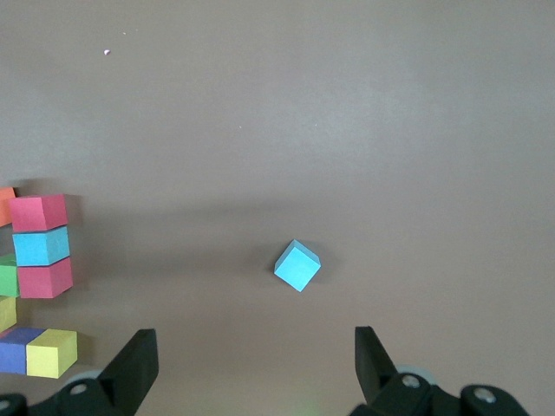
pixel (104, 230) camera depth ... 0.648 m
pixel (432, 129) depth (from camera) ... 0.600 m
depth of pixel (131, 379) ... 0.122 m
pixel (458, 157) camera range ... 0.606 m
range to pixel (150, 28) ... 0.588 m
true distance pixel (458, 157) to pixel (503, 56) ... 0.185 m
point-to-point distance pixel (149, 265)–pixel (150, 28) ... 0.437 m
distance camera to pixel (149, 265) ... 0.656 m
